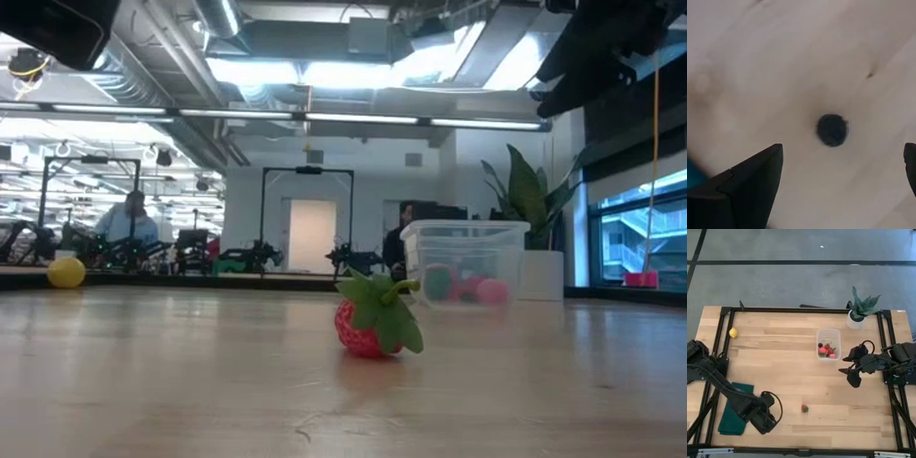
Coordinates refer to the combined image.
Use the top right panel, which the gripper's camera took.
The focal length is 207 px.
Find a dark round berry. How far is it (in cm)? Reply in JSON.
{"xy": [832, 129], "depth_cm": 14.4}
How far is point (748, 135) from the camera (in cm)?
14.7
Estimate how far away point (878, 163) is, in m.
0.163
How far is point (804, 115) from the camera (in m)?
0.149
